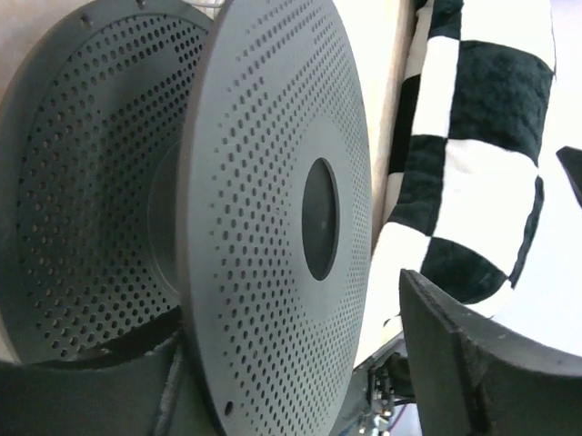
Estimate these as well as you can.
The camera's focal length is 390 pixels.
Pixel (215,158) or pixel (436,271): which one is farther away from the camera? pixel (436,271)
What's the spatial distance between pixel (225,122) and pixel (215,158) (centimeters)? 0.9
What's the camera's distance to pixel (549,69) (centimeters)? 50.6
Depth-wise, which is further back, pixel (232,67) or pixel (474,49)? pixel (474,49)
